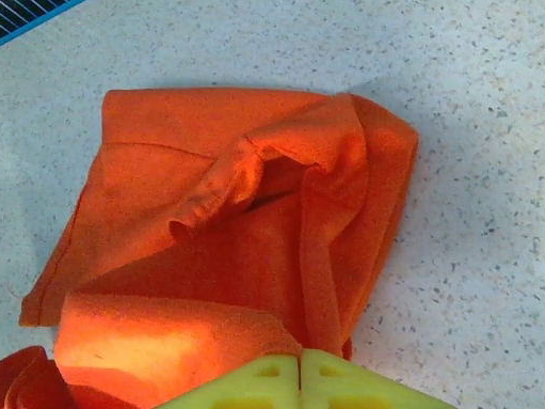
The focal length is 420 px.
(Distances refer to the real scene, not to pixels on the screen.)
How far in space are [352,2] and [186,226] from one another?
0.208 metres

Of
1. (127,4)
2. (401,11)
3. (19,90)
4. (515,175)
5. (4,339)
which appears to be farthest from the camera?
(19,90)

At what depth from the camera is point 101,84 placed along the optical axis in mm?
426

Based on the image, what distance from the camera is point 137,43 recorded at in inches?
16.58

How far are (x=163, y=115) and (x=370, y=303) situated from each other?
0.205 metres

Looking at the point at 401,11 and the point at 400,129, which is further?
the point at 401,11

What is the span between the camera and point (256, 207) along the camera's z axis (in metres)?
0.250

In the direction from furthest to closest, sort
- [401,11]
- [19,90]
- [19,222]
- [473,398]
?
[19,90], [19,222], [401,11], [473,398]

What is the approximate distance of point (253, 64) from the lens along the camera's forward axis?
0.337 metres

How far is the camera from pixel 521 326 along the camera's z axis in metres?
0.196

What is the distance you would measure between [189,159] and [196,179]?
0.018 metres

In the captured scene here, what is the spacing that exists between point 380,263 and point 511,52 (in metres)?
0.148

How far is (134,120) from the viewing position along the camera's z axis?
1.087 ft

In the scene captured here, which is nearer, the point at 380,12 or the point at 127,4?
the point at 380,12

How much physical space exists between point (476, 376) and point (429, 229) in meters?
0.080

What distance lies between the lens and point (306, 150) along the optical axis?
0.709 feet

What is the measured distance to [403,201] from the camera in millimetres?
238

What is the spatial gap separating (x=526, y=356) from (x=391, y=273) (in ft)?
0.251

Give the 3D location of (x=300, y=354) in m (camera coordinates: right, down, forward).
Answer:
(0.006, 0.032, 0.087)

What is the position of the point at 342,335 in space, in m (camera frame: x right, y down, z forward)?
(0.037, 0.068, 0.214)

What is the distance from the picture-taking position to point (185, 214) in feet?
0.772

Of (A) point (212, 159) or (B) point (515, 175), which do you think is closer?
(B) point (515, 175)

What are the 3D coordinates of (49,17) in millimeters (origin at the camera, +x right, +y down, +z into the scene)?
(-281, -235, 544)
